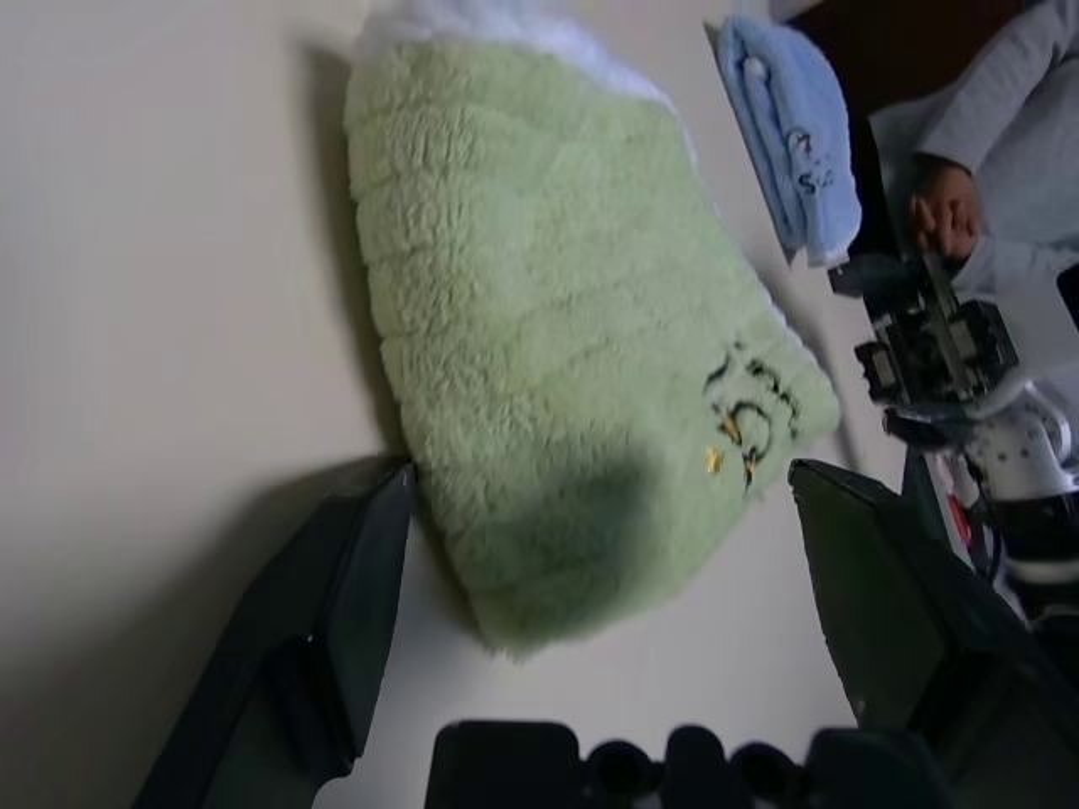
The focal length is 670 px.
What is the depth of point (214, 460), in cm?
10.3
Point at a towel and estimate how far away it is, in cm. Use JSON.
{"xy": [604, 386], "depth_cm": 14.8}
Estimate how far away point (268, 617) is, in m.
0.076
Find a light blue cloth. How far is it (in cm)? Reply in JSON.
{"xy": [781, 83], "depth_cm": 42.2}
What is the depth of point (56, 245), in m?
0.092
